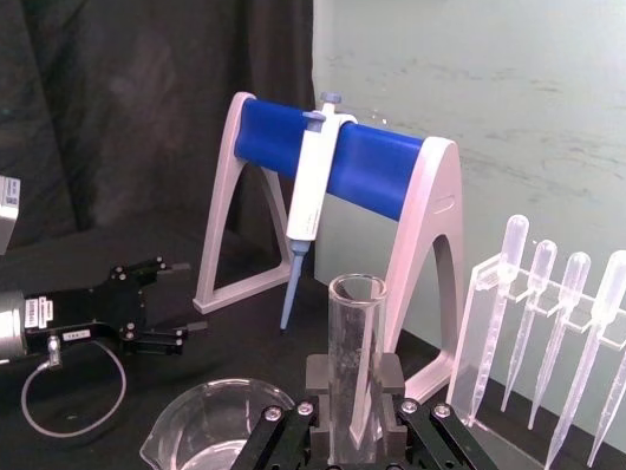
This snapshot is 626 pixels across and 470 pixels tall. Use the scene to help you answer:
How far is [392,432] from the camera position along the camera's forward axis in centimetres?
13.6

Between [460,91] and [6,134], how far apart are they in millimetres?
695

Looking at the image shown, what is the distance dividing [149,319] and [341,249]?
554 mm

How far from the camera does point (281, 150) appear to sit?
1.613 feet

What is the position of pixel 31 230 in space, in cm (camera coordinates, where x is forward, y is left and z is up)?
(75.1, 45.6, 0.7)

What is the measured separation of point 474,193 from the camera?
0.780 meters

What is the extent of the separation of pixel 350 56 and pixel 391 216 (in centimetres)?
58.0

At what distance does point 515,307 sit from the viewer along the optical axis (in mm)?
794

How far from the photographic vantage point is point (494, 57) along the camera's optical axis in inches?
26.99

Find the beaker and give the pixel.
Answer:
[206, 442]

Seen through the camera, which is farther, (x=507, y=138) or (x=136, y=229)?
(x=136, y=229)

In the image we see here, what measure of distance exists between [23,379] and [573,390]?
0.524 meters

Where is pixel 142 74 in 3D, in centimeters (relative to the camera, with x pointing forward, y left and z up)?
(77.5, 28.7, 27.0)

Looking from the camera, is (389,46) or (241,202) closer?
(389,46)

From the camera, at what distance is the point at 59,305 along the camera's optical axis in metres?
0.412

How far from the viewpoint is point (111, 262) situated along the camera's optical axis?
0.721 meters

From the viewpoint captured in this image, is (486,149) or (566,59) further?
(486,149)

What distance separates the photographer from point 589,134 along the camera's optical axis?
62.7 cm
